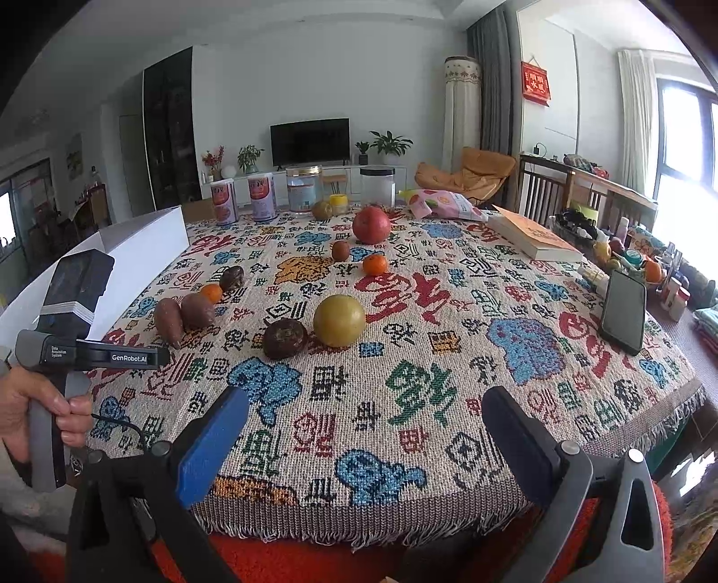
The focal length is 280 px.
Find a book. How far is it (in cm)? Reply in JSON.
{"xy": [534, 239], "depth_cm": 44.8}
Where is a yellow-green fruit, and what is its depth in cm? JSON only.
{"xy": [340, 318], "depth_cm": 25.0}
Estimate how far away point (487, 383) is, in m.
0.225
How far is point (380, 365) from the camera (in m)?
0.247
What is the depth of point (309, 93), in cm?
230.7
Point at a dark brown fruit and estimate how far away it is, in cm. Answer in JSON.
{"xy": [285, 339], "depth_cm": 25.0}
